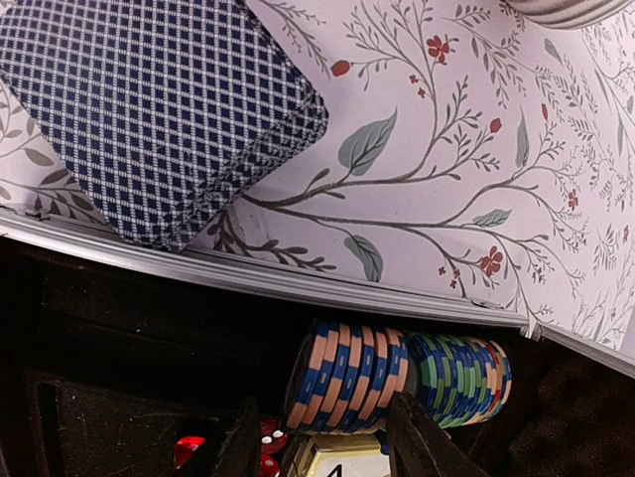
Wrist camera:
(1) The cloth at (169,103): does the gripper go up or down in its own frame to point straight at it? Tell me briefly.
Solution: It's up.
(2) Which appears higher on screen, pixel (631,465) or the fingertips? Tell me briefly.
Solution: The fingertips are higher in the picture.
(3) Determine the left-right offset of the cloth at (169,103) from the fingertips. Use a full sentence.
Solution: Measured sideways from the fingers, the position of the cloth at (169,103) is 3.9cm left.
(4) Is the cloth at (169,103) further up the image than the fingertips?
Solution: Yes.
